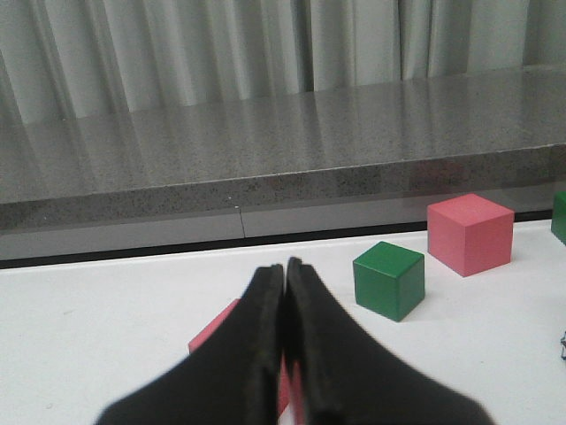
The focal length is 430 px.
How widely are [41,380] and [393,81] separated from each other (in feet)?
2.919

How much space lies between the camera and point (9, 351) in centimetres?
42.1

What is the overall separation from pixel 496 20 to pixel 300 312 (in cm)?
105.6

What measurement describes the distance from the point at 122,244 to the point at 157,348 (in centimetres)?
20.8

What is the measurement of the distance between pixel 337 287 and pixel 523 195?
0.818ft

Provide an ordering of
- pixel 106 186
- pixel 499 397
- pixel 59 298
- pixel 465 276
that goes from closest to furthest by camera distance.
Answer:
pixel 499 397
pixel 465 276
pixel 59 298
pixel 106 186

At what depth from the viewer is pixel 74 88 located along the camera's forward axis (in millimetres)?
1043

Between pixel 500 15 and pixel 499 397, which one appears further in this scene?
pixel 500 15

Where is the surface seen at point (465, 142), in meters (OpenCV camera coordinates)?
(0.223, -0.064, 0.538)

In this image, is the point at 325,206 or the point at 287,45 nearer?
the point at 325,206

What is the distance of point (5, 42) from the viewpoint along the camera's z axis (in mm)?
1003

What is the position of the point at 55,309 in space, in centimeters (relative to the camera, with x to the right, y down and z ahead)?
(-24.7, 12.4, 47.6)

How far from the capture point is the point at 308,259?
0.507 m

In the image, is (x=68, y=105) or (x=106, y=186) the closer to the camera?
(x=106, y=186)

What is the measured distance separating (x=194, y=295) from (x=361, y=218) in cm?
22.0

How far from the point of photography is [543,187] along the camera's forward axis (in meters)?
0.505

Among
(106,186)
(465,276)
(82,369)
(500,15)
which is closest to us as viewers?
(82,369)

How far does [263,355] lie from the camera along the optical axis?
7.0cm

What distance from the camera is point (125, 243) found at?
568mm

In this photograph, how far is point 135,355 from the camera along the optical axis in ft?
1.292

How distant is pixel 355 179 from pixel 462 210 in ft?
0.401

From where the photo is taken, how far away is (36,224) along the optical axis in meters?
0.558

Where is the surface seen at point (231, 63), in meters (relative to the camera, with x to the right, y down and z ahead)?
(-0.126, -0.317, 1.058)
